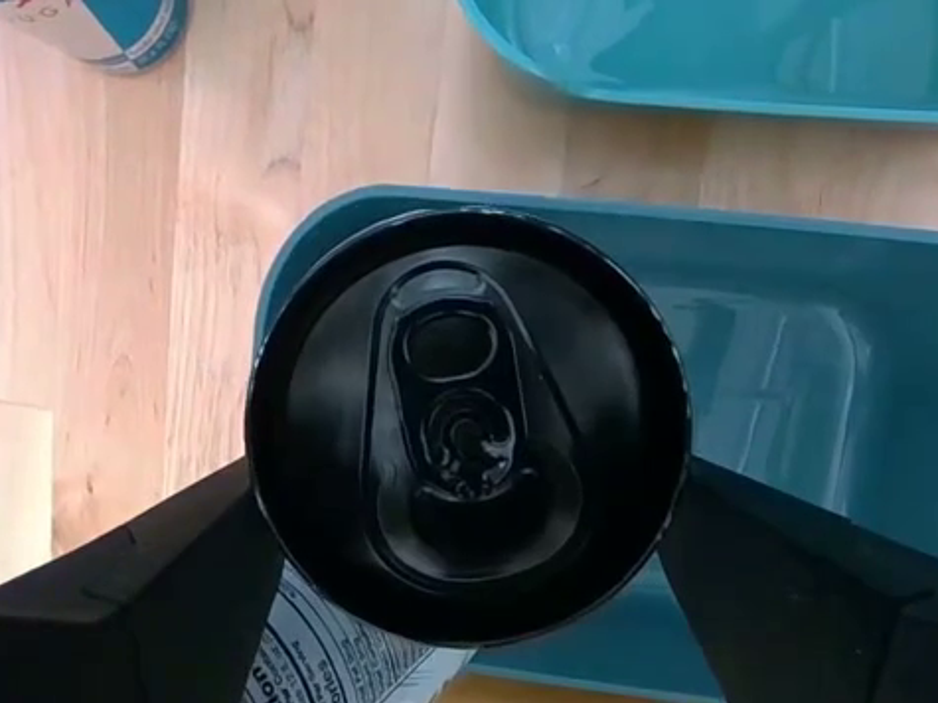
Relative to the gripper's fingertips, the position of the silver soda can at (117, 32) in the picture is higher.
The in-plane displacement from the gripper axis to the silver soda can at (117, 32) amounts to 11.0 cm left and 8.6 cm up.
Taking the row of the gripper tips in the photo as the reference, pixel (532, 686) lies below it.
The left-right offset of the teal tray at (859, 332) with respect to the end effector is 13.7 cm right.
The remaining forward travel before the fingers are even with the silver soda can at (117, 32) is 13.3 cm.
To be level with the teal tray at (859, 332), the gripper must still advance 10.9 cm.
